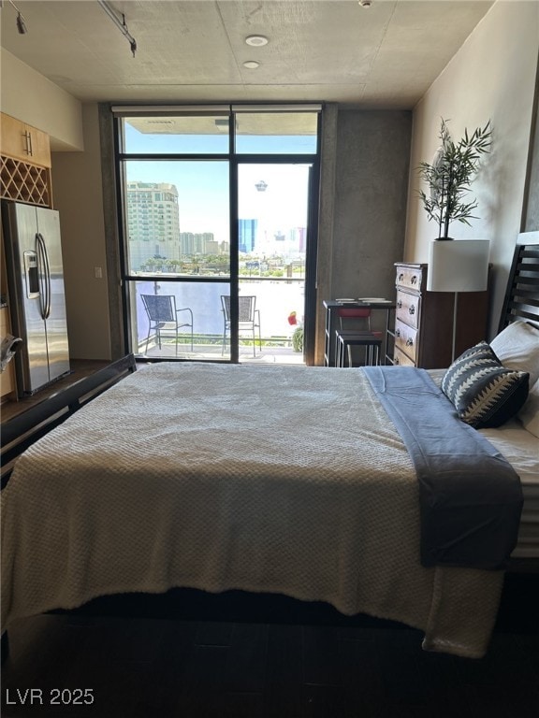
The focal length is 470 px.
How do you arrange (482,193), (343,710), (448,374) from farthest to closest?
(482,193) > (448,374) > (343,710)

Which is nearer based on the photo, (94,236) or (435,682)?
(435,682)

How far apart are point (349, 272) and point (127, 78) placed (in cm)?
298

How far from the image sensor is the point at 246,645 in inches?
65.8

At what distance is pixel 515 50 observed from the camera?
2.76 meters

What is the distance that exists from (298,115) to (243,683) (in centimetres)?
521

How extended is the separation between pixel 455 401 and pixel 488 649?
0.92 meters

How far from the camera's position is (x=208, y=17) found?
10.7ft

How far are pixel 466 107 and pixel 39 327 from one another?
4.04 meters

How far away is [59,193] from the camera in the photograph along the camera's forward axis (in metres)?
5.41

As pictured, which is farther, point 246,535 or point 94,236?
point 94,236

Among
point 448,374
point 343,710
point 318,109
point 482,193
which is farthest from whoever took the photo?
point 318,109

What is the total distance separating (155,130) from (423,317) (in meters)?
3.93

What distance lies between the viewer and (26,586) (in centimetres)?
147

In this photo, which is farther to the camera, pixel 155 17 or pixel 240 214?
pixel 240 214

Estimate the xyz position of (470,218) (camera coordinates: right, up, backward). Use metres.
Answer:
(1.45, 1.02, -3.43)

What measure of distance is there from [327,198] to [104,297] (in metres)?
2.82

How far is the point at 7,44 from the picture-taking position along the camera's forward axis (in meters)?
3.76

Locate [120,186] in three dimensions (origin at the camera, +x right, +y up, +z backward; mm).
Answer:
(-1709, 1977, -5430)

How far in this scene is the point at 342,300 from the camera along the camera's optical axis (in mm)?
5008

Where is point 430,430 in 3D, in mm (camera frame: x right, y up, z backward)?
(596, -264, -1751)

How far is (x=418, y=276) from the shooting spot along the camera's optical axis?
10.7ft

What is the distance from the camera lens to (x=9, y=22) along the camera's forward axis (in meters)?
3.36
